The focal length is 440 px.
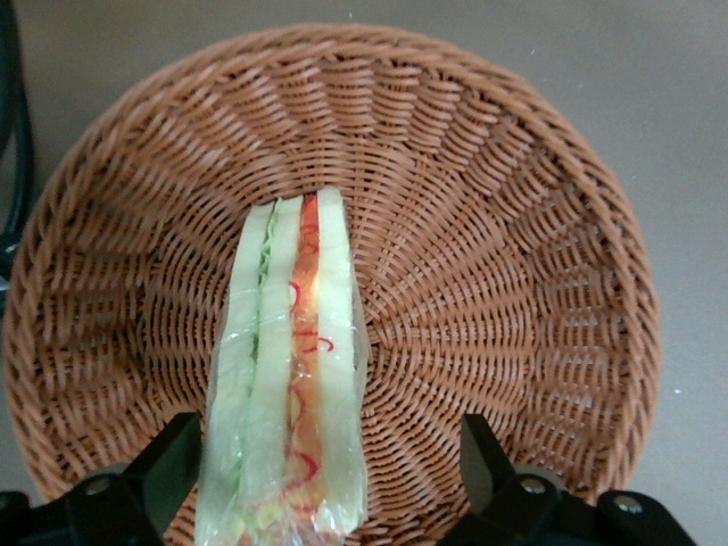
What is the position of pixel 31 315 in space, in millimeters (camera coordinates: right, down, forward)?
(-147, 16, 192)

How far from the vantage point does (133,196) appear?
209 mm

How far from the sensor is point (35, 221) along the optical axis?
0.19 m

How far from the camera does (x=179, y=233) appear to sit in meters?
0.23

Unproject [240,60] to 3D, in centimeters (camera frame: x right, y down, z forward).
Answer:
(-5.4, -9.3, 18.6)

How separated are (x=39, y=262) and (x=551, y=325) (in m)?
0.25

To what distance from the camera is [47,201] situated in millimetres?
190

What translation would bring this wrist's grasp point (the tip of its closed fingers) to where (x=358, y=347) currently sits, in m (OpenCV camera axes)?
(0.009, -0.026, 0.006)

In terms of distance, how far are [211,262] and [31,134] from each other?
0.406ft

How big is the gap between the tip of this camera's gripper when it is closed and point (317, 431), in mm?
28

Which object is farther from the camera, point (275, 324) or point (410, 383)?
point (410, 383)

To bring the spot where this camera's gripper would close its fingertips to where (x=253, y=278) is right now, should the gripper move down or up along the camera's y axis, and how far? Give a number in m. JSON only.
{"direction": "up", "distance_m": 0.053}

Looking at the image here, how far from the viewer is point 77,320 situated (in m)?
0.21

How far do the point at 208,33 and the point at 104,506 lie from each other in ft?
0.77

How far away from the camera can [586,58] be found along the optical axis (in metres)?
0.25

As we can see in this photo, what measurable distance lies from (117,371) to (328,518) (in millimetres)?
157

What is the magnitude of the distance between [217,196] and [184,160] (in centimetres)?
2.4

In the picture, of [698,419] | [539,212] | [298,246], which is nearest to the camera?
[298,246]

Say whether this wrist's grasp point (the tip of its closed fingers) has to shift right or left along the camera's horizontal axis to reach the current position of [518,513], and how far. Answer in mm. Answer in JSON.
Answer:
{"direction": "right", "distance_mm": 45}

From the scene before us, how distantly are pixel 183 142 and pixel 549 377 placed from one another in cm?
21.9

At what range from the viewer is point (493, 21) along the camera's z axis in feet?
0.80

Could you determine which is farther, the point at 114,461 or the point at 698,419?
the point at 698,419

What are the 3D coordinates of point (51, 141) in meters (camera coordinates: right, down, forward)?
(-0.173, -0.075, 0.241)

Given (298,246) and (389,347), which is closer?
(298,246)

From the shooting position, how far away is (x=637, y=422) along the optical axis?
0.658ft

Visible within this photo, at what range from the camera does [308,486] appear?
128 millimetres

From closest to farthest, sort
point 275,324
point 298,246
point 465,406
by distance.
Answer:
point 275,324, point 298,246, point 465,406
